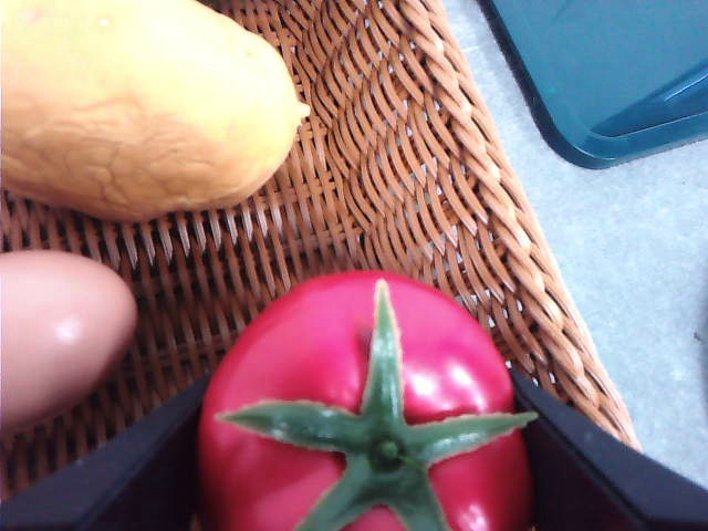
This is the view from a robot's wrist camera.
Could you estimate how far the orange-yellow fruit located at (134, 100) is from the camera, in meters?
0.121
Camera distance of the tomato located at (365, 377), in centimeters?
8.9
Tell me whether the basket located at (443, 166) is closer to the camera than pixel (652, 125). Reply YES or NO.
YES
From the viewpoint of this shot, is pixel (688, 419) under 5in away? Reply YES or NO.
NO
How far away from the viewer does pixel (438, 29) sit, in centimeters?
15.0
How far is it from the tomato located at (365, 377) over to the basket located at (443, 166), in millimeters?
82
